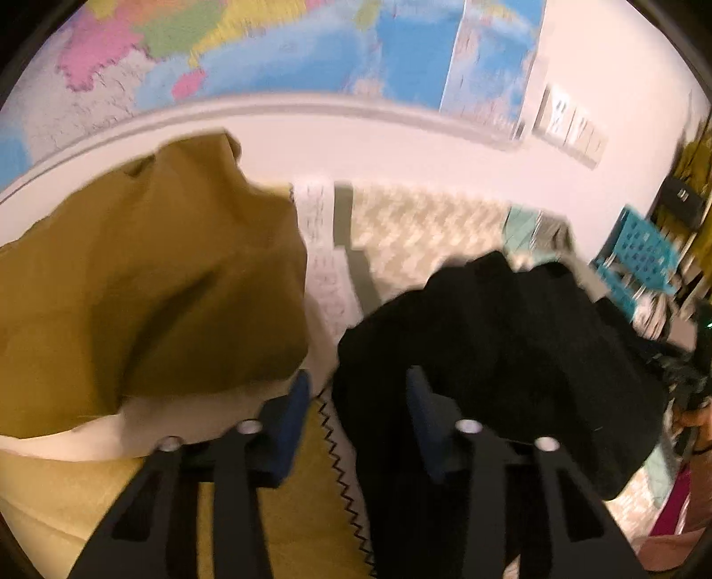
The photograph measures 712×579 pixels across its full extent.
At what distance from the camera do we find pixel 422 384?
0.10 metres

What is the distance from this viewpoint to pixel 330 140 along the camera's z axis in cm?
26.2

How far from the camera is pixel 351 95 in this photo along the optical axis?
0.724 ft

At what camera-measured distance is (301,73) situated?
18.9cm

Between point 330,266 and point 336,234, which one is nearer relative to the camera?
point 330,266

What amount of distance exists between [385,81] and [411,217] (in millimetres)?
178

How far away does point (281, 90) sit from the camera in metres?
0.20

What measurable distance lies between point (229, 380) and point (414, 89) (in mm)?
312

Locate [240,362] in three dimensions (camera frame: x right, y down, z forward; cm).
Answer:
(-5.4, 2.7, 11.8)

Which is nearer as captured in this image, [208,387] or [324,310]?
[208,387]

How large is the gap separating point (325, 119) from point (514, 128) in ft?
0.86

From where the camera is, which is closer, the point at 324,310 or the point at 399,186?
the point at 324,310

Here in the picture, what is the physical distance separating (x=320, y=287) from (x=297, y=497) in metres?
0.17

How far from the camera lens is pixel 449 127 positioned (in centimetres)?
27.0

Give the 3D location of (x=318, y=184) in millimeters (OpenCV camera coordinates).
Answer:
(-43, -139, 292)

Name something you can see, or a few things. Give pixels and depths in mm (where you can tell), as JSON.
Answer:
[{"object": "mustard garment", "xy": [147, 285]}, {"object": "cloth", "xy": [312, 499], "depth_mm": 133}]

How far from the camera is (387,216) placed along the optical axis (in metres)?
0.33

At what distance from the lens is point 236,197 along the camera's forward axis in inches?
6.46
